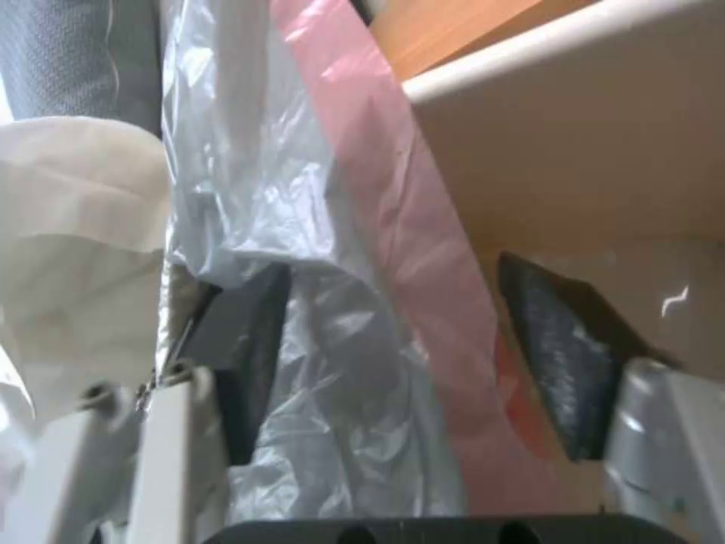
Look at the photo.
Prompt: Seen from the camera, which is farther off, the spot at pixel x=422, y=38 or the spot at pixel x=154, y=85?
Response: The spot at pixel x=154, y=85.

Prompt: Seen from the camera, which is farther off, the spot at pixel x=135, y=378 or the spot at pixel x=423, y=61?
Response: The spot at pixel x=135, y=378.

Prompt: Seen from the camera, which is farther off, the spot at pixel x=7, y=202 or the spot at pixel x=107, y=368?
Response: The spot at pixel x=107, y=368.

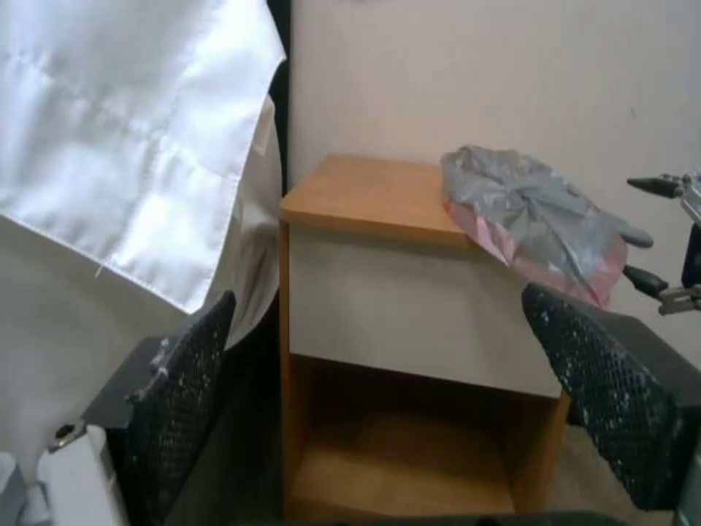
Prompt: Seen from the camera, which is farther off, the spot at pixel x=628, y=27 or the table at pixel x=365, y=198?
Response: The spot at pixel x=628, y=27.

Prompt: Seen from the camera, which is farther off, the spot at pixel x=371, y=286 or the spot at pixel x=291, y=108?
Response: The spot at pixel x=291, y=108.

Prompt: Seen from the camera, which is farther off, the spot at pixel x=578, y=164 or the spot at pixel x=446, y=275?
Response: The spot at pixel x=578, y=164.

